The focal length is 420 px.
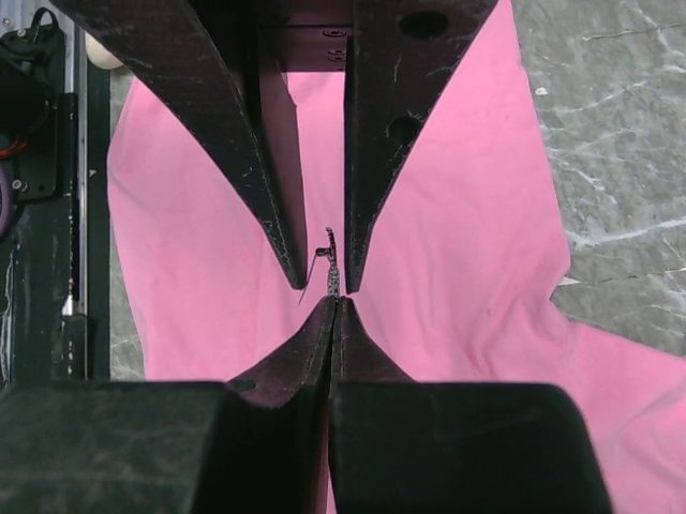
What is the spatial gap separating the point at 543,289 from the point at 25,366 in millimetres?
484

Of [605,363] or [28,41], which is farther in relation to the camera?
[28,41]

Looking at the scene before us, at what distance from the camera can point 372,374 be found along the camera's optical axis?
0.265 feet

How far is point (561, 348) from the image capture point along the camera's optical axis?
1.104ft

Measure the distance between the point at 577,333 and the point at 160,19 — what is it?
36.5 cm

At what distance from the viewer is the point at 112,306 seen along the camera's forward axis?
1.326ft

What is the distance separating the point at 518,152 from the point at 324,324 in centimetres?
32.9

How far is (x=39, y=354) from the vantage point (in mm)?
402

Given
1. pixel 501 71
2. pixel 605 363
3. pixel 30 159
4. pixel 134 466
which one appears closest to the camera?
pixel 134 466

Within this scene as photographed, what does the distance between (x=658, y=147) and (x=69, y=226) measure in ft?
1.847

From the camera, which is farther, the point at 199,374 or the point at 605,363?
the point at 199,374

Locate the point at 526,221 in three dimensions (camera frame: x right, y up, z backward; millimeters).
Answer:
(154, 30, -369)

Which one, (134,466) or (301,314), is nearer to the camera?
(134,466)

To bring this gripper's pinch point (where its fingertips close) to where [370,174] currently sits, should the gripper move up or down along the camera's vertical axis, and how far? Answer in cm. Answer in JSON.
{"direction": "up", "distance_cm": 4.0}

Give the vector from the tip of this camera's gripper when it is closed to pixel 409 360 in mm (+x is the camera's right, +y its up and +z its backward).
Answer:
(55, -72, -211)

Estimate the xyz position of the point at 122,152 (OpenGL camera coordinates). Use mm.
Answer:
(-228, 102, -418)

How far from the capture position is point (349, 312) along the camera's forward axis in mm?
127

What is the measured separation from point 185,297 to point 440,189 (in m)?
0.255

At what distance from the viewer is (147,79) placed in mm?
83

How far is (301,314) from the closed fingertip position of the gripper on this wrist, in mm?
227

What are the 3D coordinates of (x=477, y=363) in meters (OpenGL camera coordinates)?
(0.106, -0.091, -0.352)

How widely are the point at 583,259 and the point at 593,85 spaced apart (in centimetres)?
16.4

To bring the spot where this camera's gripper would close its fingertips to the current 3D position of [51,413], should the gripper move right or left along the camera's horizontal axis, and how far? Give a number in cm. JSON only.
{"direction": "left", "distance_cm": 1.8}

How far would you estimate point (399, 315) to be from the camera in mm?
367

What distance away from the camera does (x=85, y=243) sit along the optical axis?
0.421 m

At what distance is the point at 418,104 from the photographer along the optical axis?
0.295 ft

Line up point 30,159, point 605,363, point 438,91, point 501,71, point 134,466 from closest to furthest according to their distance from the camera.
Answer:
point 134,466, point 438,91, point 605,363, point 501,71, point 30,159
